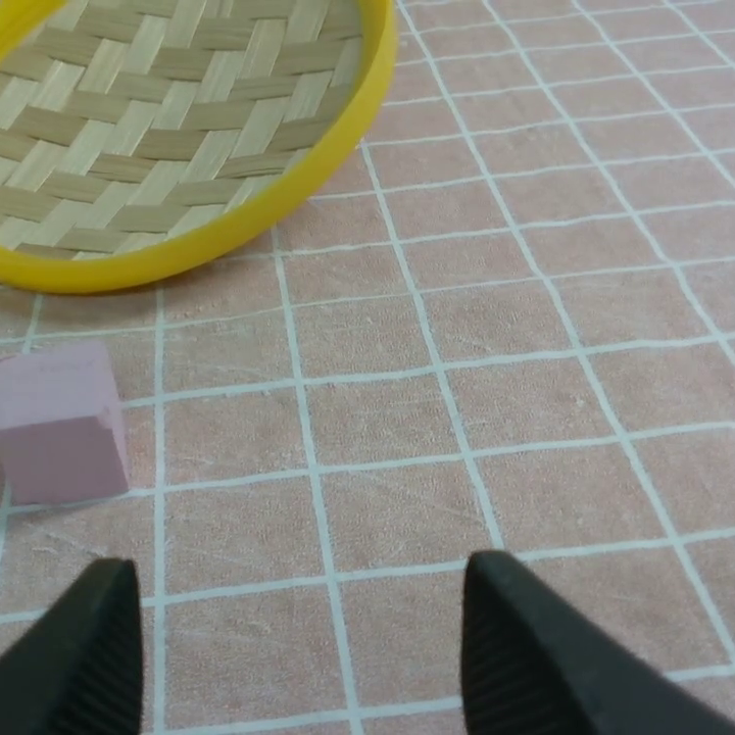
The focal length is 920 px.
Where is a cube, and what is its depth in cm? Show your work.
Position in the image: (59, 423)
Edges: (45, 348), (69, 503)
Size in the image = sqrt((69 - 45)**2 + (503 - 348)**2) = 157 px
Real size ~ 4.9 cm
Distance = focal length * real size / size in the image = 920 * 4.9 / 157 = 28.7 cm
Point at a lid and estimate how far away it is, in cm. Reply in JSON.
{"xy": [159, 112], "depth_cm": 42.9}
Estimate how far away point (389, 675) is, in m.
0.237
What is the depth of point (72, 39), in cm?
46.2
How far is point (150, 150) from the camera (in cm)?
41.4
